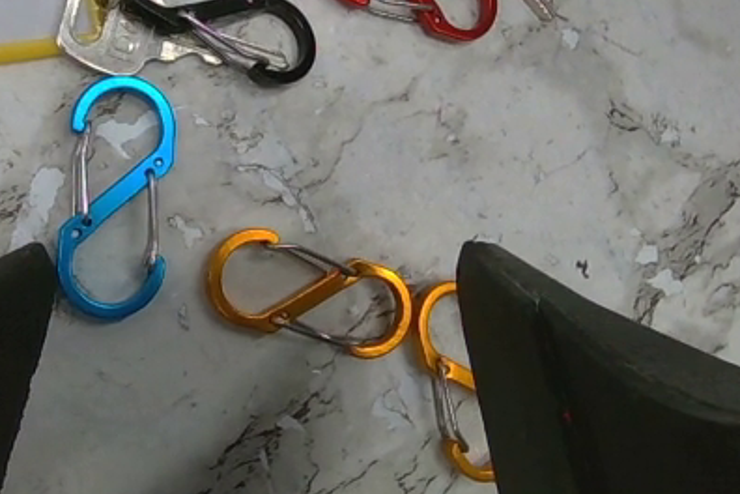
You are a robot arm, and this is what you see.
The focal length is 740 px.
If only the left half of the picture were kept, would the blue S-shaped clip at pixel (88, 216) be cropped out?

no

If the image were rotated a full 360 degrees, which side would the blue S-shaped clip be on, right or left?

left

